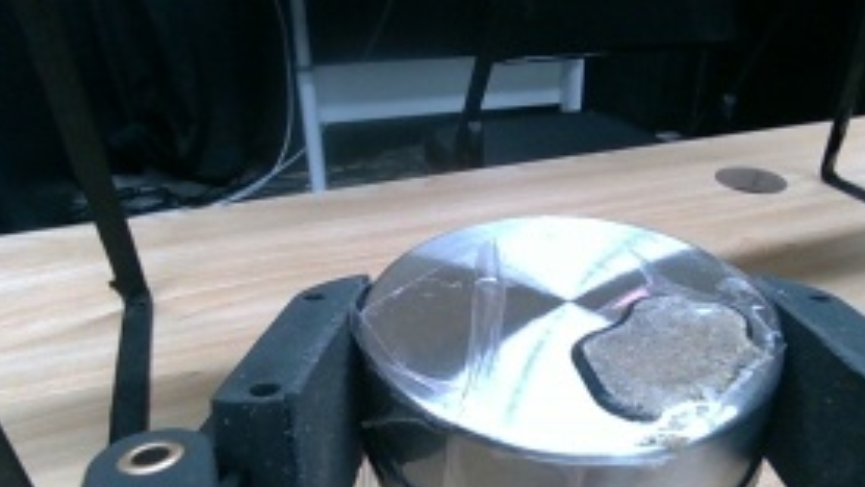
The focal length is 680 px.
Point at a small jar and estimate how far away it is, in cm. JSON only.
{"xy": [569, 341], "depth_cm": 8.1}
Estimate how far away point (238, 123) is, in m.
1.859
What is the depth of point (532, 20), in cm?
77.7
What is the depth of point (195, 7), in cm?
170.4
